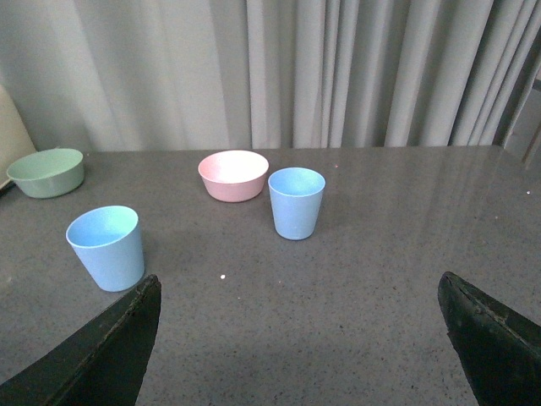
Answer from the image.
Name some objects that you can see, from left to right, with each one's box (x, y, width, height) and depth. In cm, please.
1. white curtain: [0, 0, 541, 151]; 63.9 cm
2. light green bowl: [7, 148, 78, 50]; 62.8 cm
3. light blue cup: [66, 206, 79, 86]; 41.2 cm
4. pink bowl: [198, 151, 71, 51]; 62.3 cm
5. light blue cup: [268, 167, 57, 73]; 49.5 cm

